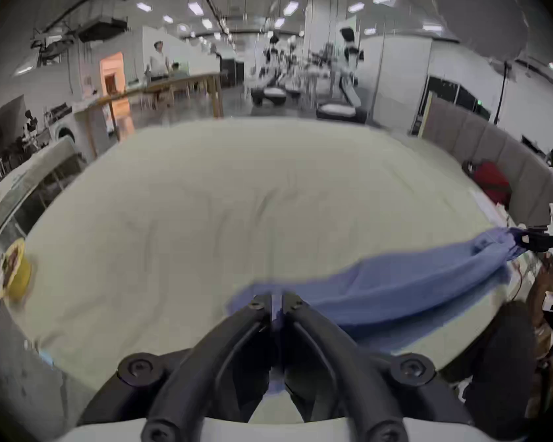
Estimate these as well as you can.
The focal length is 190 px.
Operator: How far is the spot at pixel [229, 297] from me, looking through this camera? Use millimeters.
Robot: 230 mm
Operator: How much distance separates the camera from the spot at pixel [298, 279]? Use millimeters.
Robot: 256 mm
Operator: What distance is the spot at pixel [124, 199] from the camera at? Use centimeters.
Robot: 36.2 cm
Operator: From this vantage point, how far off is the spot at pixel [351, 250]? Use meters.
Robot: 0.295 m
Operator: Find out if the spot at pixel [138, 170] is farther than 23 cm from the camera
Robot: Yes
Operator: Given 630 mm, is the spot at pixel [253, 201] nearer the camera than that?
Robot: Yes
